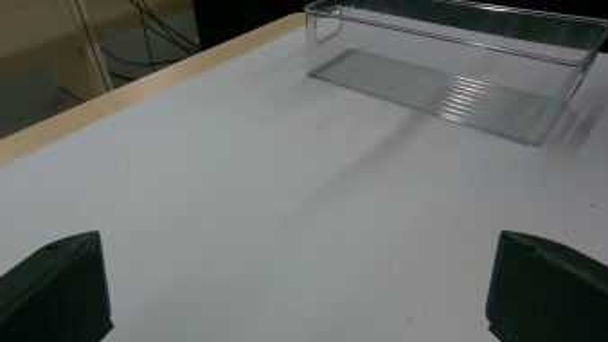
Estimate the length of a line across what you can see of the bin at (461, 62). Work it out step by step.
Physical size ~ 25.5 cm
Edges: (306, 46), (579, 83)
Apparent size = sqrt((579 - 306)**2 + (83 - 46)**2) = 275 px
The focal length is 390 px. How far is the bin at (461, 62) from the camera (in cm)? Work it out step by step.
Distance from the camera = focal length * physical size / apparent size = 390 * 25.5 / 275 = 36.2 cm
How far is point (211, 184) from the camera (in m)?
0.326
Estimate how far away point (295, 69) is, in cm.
48.0
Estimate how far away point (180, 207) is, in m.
0.307
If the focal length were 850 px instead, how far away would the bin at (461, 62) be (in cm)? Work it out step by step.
Distance from the camera = focal length * physical size / apparent size = 850 * 25.5 / 275 = 78.8 cm
